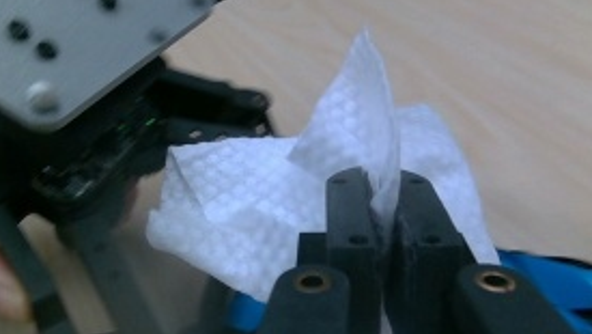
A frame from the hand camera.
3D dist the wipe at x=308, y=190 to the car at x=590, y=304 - 4.0 inches
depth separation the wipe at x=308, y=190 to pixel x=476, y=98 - 5.7 inches
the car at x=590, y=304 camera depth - 5.3 inches
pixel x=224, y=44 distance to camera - 14.6 inches
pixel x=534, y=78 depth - 9.6 inches
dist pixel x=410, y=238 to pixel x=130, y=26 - 3.7 inches
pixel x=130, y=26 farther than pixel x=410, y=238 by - 2.1 inches
